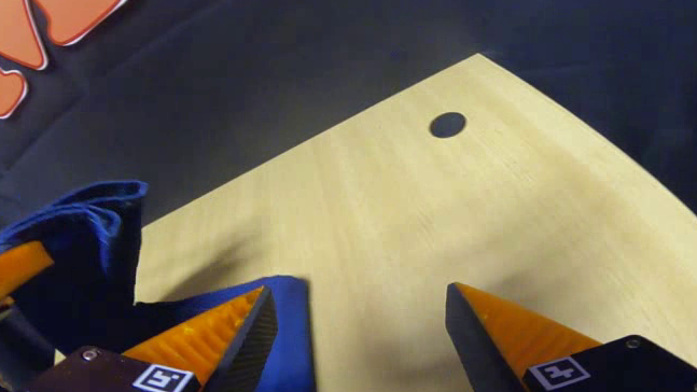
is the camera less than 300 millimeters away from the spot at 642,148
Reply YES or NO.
NO.
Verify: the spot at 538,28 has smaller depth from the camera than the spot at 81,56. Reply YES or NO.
NO.
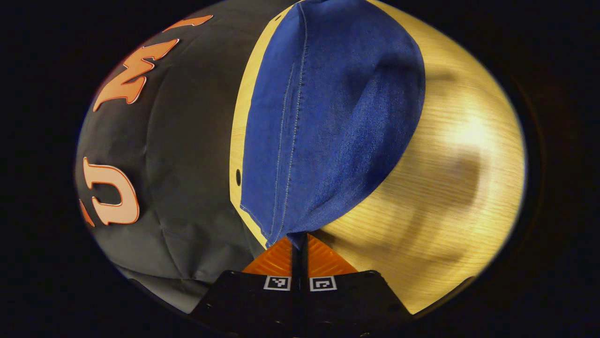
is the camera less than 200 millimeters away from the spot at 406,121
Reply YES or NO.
YES.
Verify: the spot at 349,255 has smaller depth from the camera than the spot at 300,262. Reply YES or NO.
NO.
